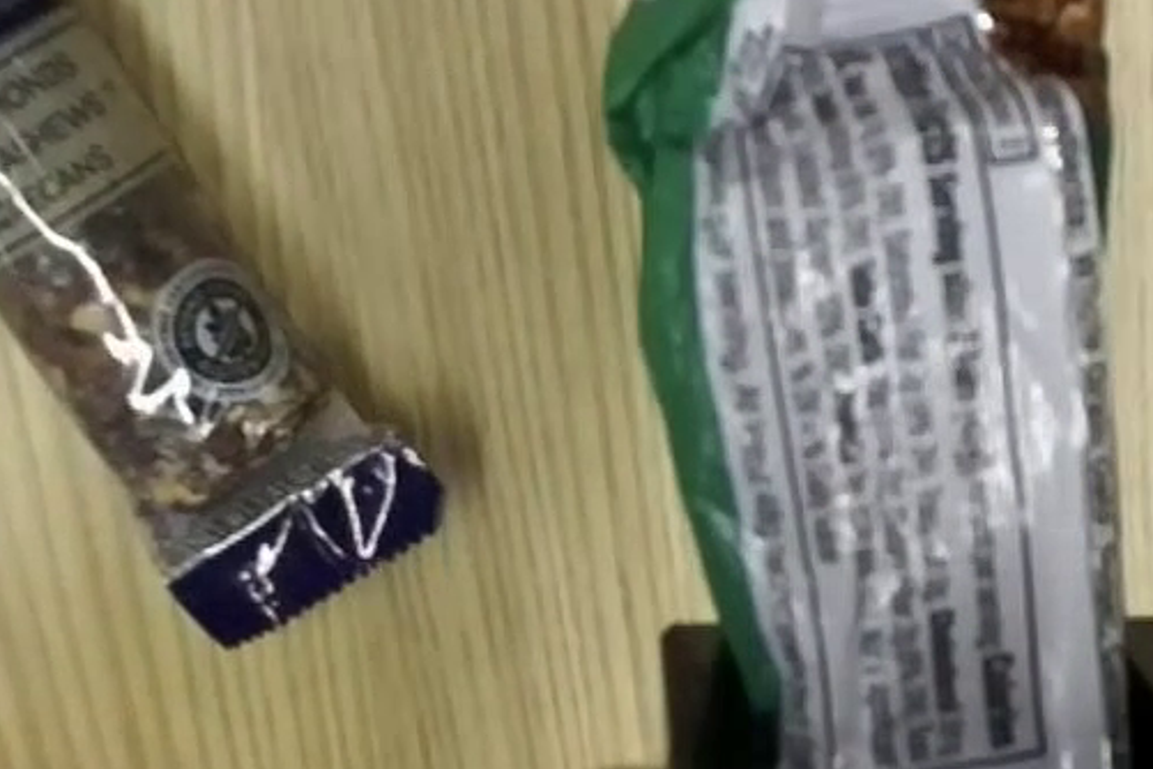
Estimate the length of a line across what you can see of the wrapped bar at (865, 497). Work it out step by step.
Real size ≈ 3.5 cm
Edges: (686, 510), (1115, 481)
Apparent size = √((1115 − 686)² + (510 − 481)²) = 430 px
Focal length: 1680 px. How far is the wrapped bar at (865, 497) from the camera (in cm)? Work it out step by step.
Depth = focal length × real size ÷ apparent size = 1680 × 3.5 ÷ 430 = 13.7 cm
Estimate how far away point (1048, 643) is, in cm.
14.2
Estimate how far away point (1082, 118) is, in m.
0.13
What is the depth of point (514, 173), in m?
0.25
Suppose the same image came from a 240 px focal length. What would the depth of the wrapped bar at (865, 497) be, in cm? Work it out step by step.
Depth = focal length × real size ÷ apparent size = 240 × 3.5 ÷ 430 = 2.0 cm
